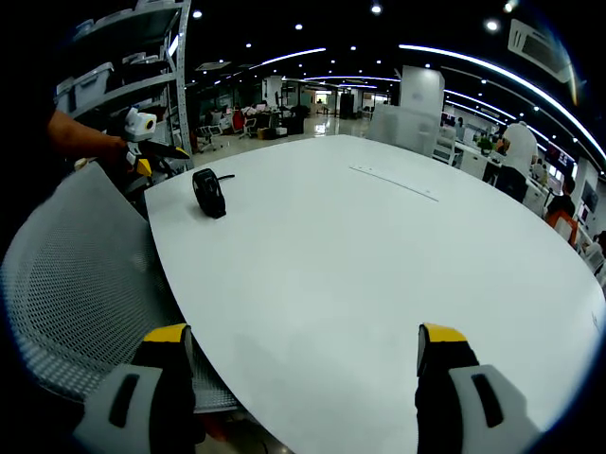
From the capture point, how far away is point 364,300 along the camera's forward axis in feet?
0.754

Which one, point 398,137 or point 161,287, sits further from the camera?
point 398,137

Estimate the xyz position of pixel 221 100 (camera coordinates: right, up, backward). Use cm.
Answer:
(-275.2, 425.6, -498.2)

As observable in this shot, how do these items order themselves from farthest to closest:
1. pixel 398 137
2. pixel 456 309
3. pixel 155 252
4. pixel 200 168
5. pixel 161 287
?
1. pixel 398 137
2. pixel 200 168
3. pixel 155 252
4. pixel 161 287
5. pixel 456 309

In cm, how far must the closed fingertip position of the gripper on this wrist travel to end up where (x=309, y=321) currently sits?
9.0

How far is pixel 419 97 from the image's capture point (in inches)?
150.32

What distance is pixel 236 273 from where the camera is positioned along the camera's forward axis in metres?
0.259

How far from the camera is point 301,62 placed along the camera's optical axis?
4705 mm

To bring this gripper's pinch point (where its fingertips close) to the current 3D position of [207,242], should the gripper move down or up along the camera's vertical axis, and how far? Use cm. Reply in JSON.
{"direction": "up", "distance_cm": 4.5}

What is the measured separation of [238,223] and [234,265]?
108mm

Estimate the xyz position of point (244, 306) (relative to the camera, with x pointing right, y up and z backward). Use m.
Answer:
(-0.074, -0.088, -0.219)

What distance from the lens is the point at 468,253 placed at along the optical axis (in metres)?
0.296

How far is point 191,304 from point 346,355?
19.3 centimetres

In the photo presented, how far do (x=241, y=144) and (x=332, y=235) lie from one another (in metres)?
4.606

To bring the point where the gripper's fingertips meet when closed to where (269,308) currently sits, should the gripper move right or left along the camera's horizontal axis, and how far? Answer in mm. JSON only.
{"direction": "left", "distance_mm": 47}

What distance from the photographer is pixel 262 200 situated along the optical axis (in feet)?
1.410

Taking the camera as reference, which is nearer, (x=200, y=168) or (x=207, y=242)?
(x=207, y=242)

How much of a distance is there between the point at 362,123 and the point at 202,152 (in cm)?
425.8

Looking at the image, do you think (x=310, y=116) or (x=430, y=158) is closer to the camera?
(x=430, y=158)

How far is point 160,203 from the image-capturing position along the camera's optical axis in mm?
430

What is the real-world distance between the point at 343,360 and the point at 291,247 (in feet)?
0.603

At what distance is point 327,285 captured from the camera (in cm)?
24.9

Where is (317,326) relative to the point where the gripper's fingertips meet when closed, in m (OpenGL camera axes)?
(0.008, -0.041, -0.077)

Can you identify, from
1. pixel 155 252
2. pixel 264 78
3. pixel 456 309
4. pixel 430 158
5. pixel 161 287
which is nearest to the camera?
pixel 456 309

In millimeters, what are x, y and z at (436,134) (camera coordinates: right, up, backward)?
(752, 567, -874)

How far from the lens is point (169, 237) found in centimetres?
31.7

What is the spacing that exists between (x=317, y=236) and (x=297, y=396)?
241 mm
